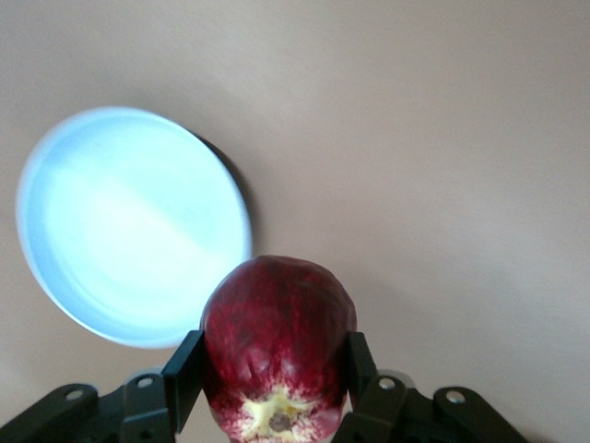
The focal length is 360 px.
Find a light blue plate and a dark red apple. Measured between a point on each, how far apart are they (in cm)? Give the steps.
Light blue plate: at (134, 223), depth ≈ 31.6 cm
Dark red apple: at (277, 320), depth ≈ 12.8 cm
Gap across the image ≈ 14.3 cm
Depth gap = 31.6 − 12.8 = 18.8 cm
Total distance = √(gap across the image² + depth gap²) = √(14.3² + 18.8²) = 23.6 cm
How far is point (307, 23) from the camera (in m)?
0.274
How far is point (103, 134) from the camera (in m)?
0.296
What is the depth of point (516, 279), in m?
0.298
